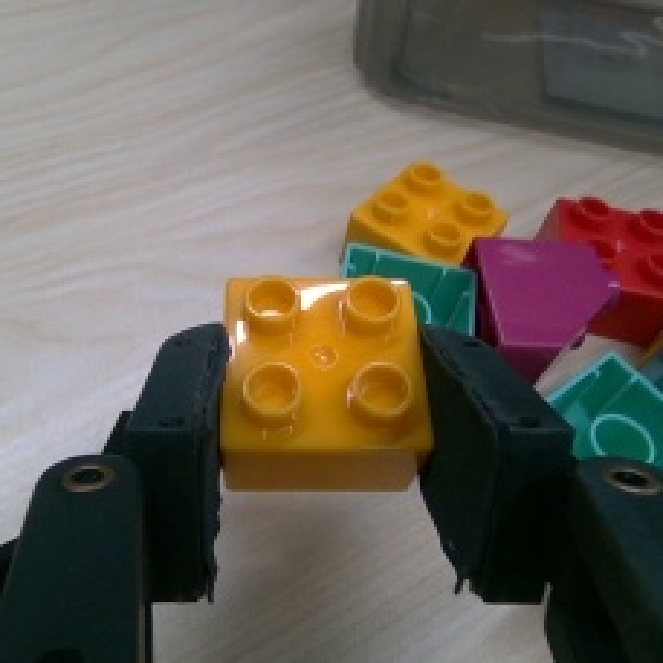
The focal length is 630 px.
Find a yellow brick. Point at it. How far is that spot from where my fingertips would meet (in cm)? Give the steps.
Where the fingertips would meet: at (319, 389), depth ≈ 11.4 cm
Yellow brick: at (322, 403), depth ≈ 9.2 cm
Ahead = object depth - fingertip depth = 9.2 - 11.4 = -2.2 cm
Right of the fingertips ≈ -0.1 cm
Down from the fingertips ≈ 0.1 cm
Straight-line distance = √(ahead² + right² + down²) = √((-2.2)² + (-0.1)² + 0.1²) = 2.2 cm
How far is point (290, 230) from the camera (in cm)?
18.8
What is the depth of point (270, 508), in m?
0.14
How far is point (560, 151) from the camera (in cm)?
22.1
